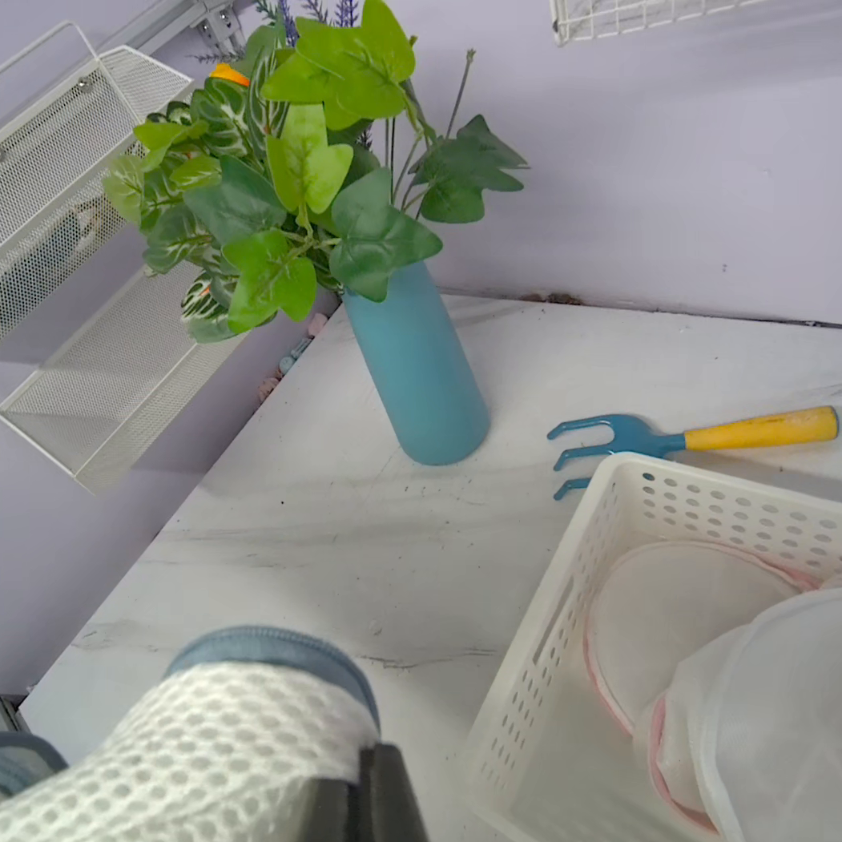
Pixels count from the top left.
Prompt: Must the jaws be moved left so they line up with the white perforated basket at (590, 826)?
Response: no

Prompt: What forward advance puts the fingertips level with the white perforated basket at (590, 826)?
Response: ~0.156 m

